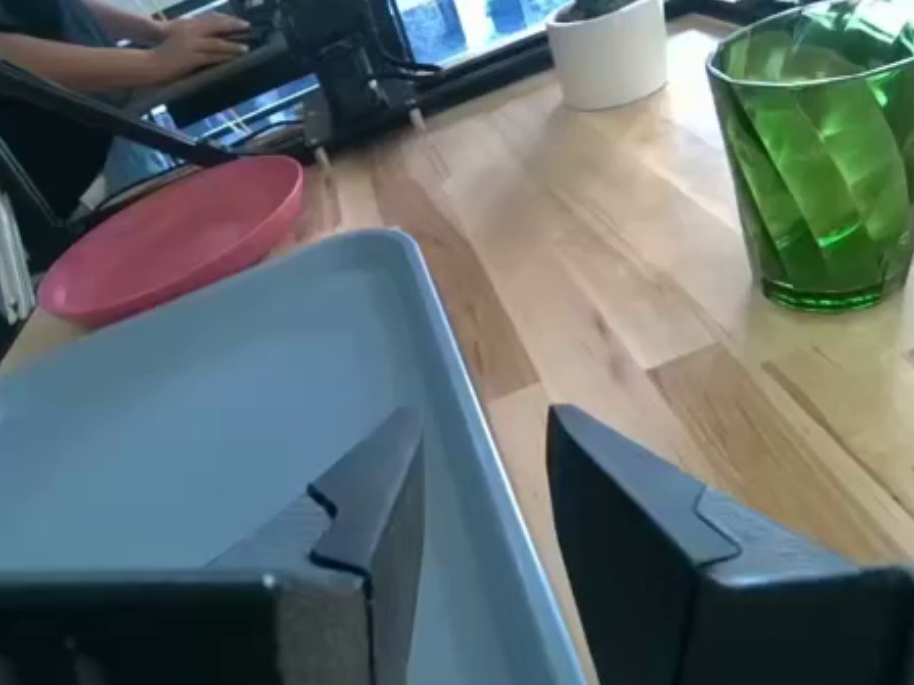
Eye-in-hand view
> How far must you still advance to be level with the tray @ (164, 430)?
9.9 inches
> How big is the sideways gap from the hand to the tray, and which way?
6.7 inches to the left
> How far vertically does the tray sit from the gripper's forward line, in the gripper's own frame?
5.8 inches down
